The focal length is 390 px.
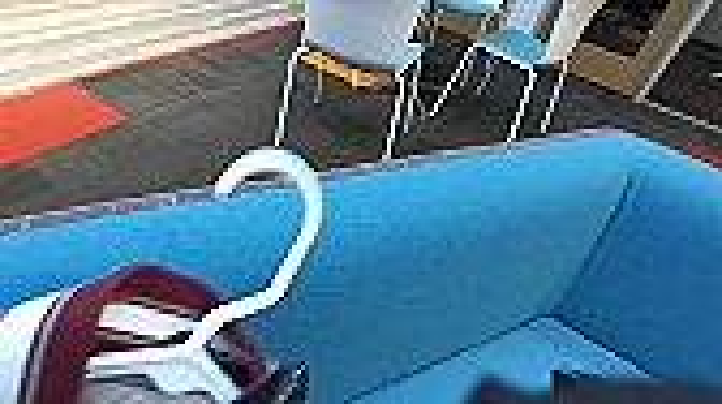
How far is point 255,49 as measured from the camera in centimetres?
264.7

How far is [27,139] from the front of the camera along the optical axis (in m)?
1.537

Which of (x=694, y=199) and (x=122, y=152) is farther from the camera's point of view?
(x=122, y=152)

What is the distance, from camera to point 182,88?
6.747ft

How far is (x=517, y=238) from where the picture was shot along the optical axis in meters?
0.510

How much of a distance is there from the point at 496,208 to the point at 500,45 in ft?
5.853

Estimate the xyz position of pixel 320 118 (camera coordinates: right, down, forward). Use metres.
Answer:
(-0.188, -0.499, 2.032)

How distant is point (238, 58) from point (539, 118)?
1.969m

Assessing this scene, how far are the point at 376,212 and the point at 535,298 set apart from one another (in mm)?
386

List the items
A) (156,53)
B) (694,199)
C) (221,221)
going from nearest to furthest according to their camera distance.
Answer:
(221,221), (694,199), (156,53)

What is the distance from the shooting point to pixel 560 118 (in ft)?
8.320

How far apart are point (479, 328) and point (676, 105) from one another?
343.7 centimetres

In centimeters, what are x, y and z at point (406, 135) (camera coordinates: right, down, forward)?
(26.2, -40.4, 201.4)

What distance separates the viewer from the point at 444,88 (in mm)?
2455

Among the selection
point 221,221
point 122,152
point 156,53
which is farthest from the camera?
point 156,53

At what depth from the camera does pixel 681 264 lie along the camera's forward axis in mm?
567

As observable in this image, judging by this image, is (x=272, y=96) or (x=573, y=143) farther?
(x=272, y=96)

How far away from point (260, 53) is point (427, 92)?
115.1cm

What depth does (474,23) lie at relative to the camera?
3224 millimetres

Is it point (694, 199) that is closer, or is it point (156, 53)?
point (694, 199)

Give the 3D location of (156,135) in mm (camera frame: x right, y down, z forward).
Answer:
(-879, -342, 1696)

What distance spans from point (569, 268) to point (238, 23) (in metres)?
2.674

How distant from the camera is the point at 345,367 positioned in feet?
1.560
